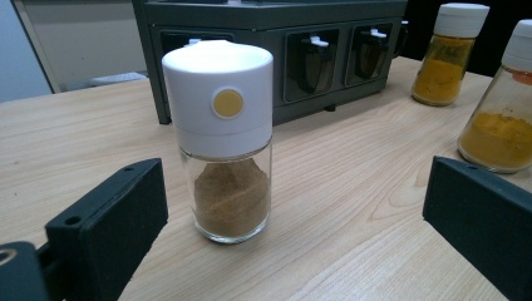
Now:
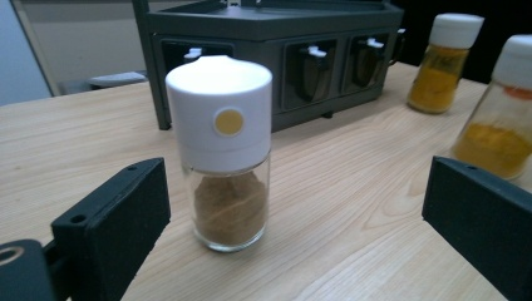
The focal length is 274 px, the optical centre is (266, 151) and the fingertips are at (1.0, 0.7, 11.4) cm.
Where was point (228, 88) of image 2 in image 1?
[226, 67]
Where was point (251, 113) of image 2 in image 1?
[251, 93]
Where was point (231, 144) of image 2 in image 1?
[230, 128]
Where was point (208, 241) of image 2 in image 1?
[209, 233]
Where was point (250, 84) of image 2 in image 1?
[250, 63]
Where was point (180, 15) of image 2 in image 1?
[178, 5]
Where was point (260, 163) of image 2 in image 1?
[261, 149]
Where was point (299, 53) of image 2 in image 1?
[301, 43]
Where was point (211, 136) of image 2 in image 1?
[209, 118]
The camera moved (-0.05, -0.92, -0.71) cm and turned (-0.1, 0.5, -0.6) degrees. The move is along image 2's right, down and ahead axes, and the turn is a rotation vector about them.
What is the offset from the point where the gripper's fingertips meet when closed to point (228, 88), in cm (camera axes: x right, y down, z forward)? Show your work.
Same point in image 1: (226, 67)
Lens distortion: small
Corrected for the turn = (226, 67) rotated by (0.1, -0.5, 0.6) degrees = (224, 66)
Shift in y = 66 - 88 = -22 px
Pixels from centre = 66 - 151 = -85 px
Depth = (focal length * move down - pixels from centre * move ahead) / shift = (274 * (-0.92) - (-85) * (-0.71)) / (-22) = (-252.08 - 60.35) / (-22) = -312.43 / (-22) = 14.2 cm
Right of the camera = (x - centre x) * depth / focal length = (228 - 266) * 14.2 / 274 = -2.0 cm
Down from the camera = (y - centre y) * depth / focal length = (88 - 151) * 14.2 / 274 = -3.3 cm
Offset = (right, down, depth) - fingertips = (-2.0, -3.3, 14.2) - (1.0, 0.7, 11.4) = (-3.0, -4.0, 2.8) cm
Is that point where the fingertips would close? no
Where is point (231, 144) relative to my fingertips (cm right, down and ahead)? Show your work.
Same point in image 1: (230, 128)
Lens distortion: small
Corrected for the turn = (230, 128) rotated by (0.1, -0.5, 0.6) degrees = (228, 127)
Shift in y = 127 - 144 = -17 px
Pixels from centre = 127 - 151 = -24 px
Depth = (focal length * move down - pixels from centre * move ahead) / shift = (274 * (-0.92) - (-24) * (-0.71)) / (-17) = (-252.08 - 17.04) / (-17) = -269.12 / (-17) = 15.8 cm
Right of the camera = (x - centre x) * depth / focal length = (231 - 266) * 15.8 / 274 = -2.0 cm
Down from the camera = (y - centre y) * depth / focal length = (144 - 151) * 15.8 / 274 = -0.4 cm
Offset = (right, down, depth) - fingertips = (-2.0, -0.4, 15.8) - (1.0, 0.7, 11.4) = (-3.0, -1.1, 4.4) cm
Is that point where the fingertips would close? no
